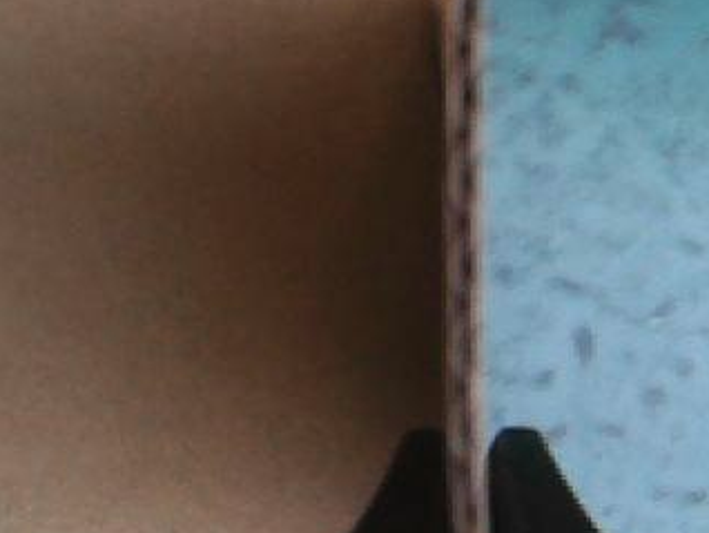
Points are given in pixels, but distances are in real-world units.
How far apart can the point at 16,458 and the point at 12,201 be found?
31 mm

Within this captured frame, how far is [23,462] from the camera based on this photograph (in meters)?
0.139

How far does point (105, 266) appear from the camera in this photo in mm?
138

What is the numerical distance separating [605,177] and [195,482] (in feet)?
0.236

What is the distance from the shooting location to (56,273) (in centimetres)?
13.7

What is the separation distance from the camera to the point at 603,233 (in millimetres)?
162

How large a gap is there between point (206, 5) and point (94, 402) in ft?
0.166

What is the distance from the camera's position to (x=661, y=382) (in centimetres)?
16.9

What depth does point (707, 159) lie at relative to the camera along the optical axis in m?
0.166

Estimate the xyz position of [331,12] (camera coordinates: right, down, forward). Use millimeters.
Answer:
(-3, -33, 141)

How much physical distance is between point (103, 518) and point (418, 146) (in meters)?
0.062

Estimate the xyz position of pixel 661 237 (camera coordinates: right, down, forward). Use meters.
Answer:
(0.047, -0.004, 0.165)

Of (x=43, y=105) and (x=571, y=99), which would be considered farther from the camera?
(x=571, y=99)

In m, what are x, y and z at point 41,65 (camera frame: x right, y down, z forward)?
(-0.036, -0.023, 0.132)

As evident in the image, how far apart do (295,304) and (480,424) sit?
33 millimetres

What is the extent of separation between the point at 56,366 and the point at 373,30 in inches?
2.26

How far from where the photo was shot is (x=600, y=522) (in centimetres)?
17.0

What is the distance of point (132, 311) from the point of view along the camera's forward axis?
0.459ft

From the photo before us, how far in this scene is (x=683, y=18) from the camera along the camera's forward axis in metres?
0.160
